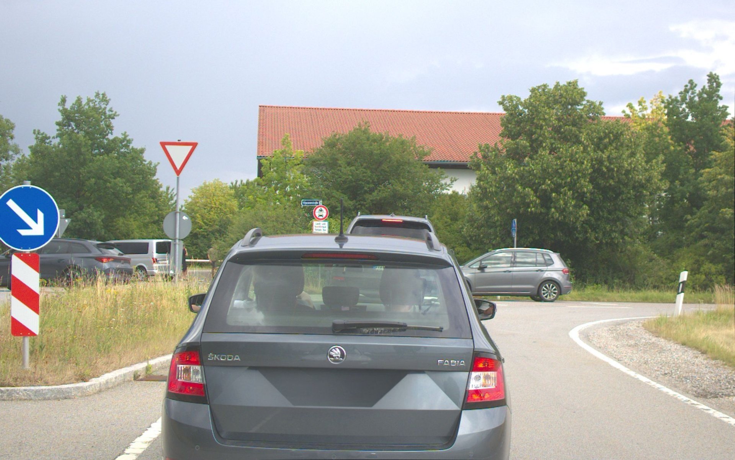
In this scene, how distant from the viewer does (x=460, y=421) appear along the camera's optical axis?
5.47 meters

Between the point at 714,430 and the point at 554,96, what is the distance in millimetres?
40648

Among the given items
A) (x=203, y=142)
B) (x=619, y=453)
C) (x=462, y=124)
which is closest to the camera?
(x=619, y=453)

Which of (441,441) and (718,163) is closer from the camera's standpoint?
(441,441)

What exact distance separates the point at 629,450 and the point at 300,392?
15.3 feet

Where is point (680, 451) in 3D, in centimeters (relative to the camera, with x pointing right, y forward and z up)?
(228, 949, -163)

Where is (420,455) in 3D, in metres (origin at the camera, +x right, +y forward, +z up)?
(0.23, 5.44, -0.95)

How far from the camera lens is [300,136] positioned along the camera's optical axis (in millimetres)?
61478

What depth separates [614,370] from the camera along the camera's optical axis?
618 inches

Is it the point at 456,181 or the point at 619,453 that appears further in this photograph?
the point at 456,181

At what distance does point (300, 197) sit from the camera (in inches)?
2417

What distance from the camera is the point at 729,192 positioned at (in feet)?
170

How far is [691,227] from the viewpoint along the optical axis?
58.2 m

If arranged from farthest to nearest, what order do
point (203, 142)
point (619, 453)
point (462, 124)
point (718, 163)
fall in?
1. point (462, 124)
2. point (718, 163)
3. point (203, 142)
4. point (619, 453)

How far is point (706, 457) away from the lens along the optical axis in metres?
9.19

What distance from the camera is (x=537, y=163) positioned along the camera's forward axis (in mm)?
52824

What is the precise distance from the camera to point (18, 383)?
11429 millimetres

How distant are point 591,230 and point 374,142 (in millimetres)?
11140

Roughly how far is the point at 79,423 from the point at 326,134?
61655mm

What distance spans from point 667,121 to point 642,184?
8.39m

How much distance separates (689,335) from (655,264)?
111 ft

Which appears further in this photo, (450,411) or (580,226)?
(580,226)

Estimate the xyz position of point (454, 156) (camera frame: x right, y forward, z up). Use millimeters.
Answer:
(4585, 66898, 3461)
